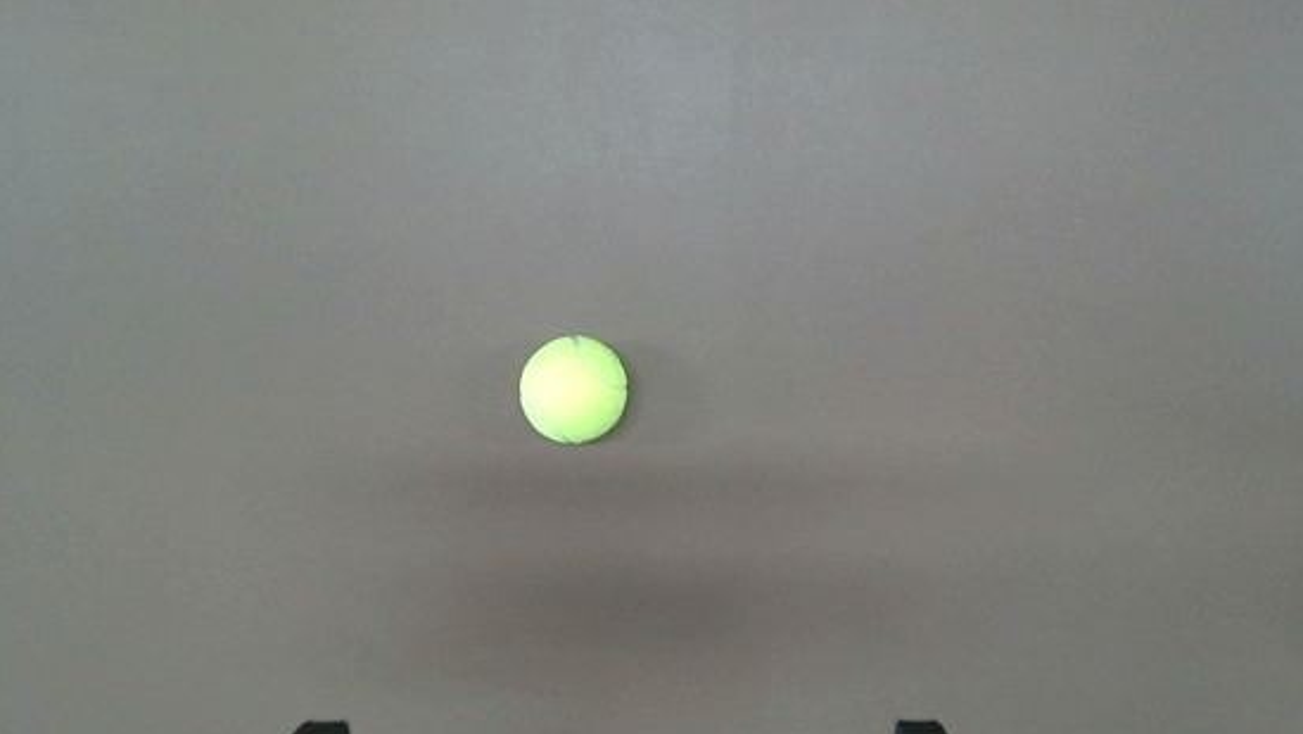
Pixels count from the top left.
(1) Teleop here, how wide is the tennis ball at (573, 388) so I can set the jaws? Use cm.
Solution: 6.3
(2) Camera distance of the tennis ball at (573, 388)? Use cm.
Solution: 55.4
